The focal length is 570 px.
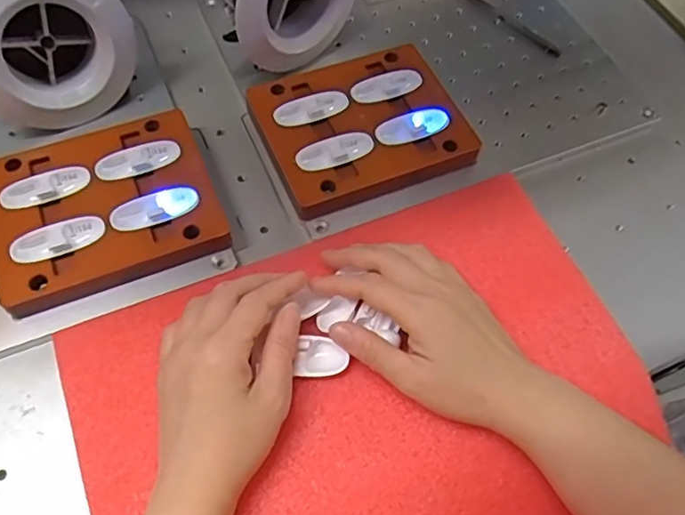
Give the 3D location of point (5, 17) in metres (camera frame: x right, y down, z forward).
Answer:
(-0.222, -0.158, 0.375)

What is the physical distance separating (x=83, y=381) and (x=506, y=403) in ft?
0.828

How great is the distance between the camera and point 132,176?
406 millimetres

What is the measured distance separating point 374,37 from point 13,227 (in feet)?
1.097

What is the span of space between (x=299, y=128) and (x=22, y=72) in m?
0.206

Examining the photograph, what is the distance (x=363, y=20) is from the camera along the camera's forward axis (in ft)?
1.719

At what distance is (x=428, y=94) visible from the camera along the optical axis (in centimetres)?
45.7

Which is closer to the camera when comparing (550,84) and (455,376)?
(455,376)

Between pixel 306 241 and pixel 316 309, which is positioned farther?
pixel 306 241

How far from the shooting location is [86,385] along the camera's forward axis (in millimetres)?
349

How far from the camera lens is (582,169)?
18.26 inches

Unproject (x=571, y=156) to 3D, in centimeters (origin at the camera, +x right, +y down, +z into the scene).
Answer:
(18.4, -8.1, 46.4)

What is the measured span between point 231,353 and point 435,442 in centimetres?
13.6

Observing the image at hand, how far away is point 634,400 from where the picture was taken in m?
0.368

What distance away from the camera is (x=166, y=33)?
0.513 m

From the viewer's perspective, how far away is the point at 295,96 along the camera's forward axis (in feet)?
1.464

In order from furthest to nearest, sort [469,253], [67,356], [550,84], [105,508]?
[550,84]
[469,253]
[67,356]
[105,508]

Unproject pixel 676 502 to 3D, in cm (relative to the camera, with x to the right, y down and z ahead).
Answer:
(16.8, 12.3, 29.0)

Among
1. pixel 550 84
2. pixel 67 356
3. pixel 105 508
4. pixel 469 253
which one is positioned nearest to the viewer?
pixel 105 508

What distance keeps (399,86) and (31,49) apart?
27.5cm

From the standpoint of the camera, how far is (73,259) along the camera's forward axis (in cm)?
37.3

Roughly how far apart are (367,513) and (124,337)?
185mm

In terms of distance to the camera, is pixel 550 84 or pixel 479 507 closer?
pixel 479 507
